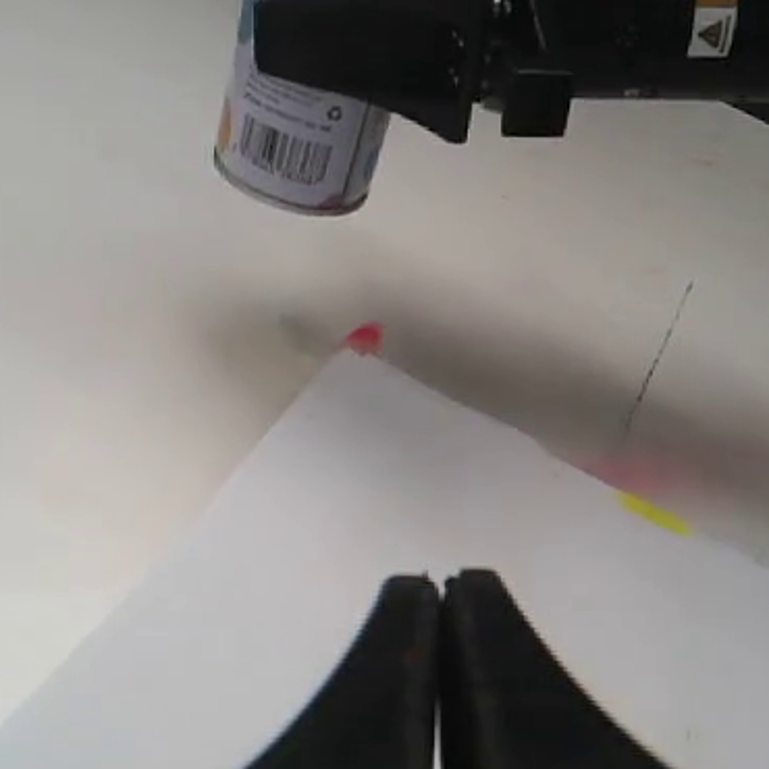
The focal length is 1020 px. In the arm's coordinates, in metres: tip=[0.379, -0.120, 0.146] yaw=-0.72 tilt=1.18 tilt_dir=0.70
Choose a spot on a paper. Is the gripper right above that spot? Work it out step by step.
Paper: at (643, 610)
Where the gripper would land: below the image
Error right in the image ~ 0.144 m
Error up in the image ~ 0.158 m
Image right, in the arm's axes = (cos(yaw), sin(yaw)) = (cos(-0.72), sin(-0.72)) = (0.752, -0.659)
Image up, in the arm's axes = (-sin(yaw), cos(yaw)) = (0.659, 0.752)
Move = error right * image right + error up * image up = 0.144 * (0.752, -0.659) + 0.158 * (0.659, 0.752) = (0.212, 0.024) m
New position = tip + move = (0.379, -0.120) + (0.212, 0.024) = (0.591, -0.096) m
Length of the move = sqrt(0.212**2 + 0.024**2) = 0.213 m
Lined up (within 0.02 m)? 0.213 >= 0.02, so no
